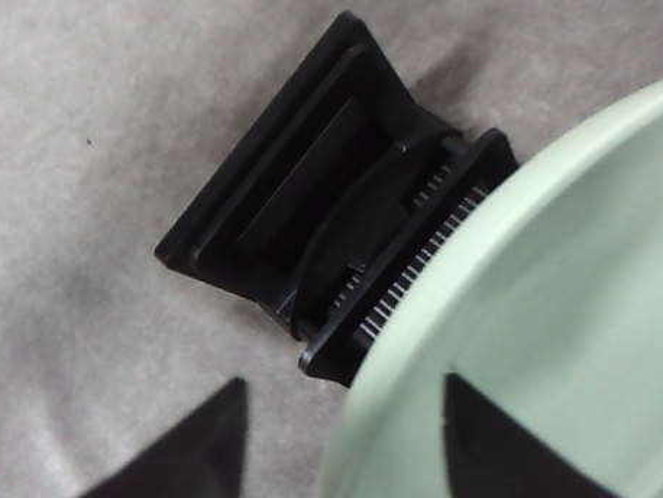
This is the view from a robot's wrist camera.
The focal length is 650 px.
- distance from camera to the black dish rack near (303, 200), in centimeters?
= 25.8
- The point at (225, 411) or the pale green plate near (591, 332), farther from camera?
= pale green plate near (591, 332)
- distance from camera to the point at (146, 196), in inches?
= 13.8
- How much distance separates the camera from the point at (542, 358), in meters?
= 0.170
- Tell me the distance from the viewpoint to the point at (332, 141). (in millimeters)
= 251
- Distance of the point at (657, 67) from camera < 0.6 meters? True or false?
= True.
